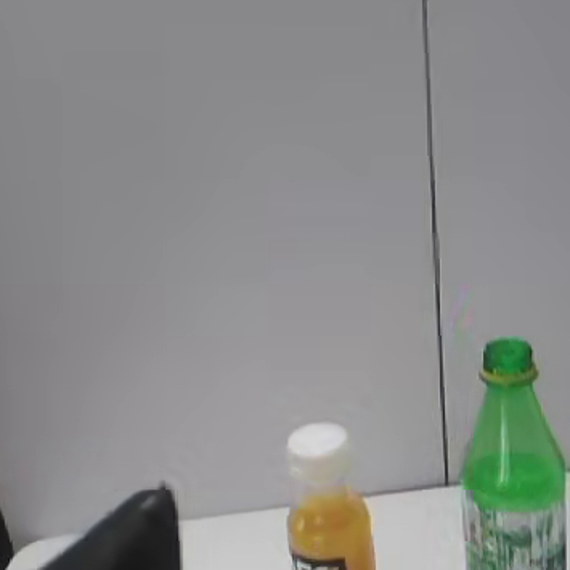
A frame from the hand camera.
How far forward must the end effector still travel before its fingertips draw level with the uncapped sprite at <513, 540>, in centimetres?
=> Close to 28.3 centimetres.
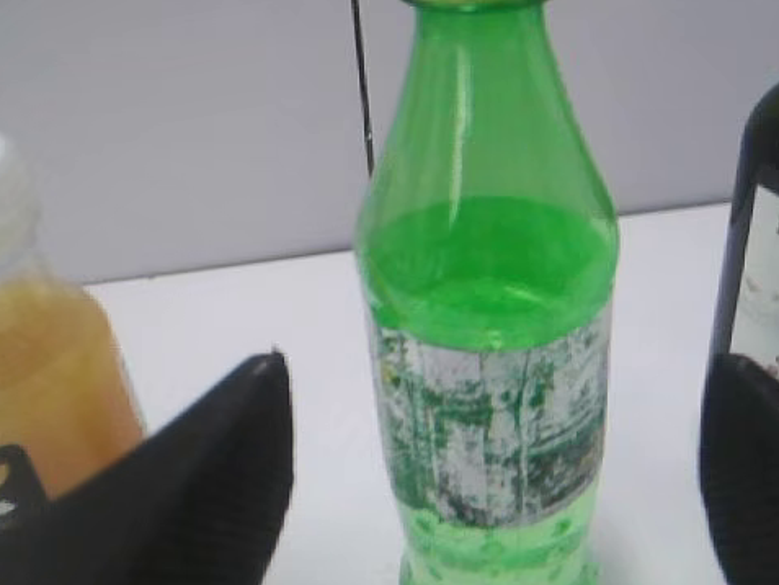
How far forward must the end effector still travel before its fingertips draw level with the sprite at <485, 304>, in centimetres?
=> Close to 5.1 centimetres.
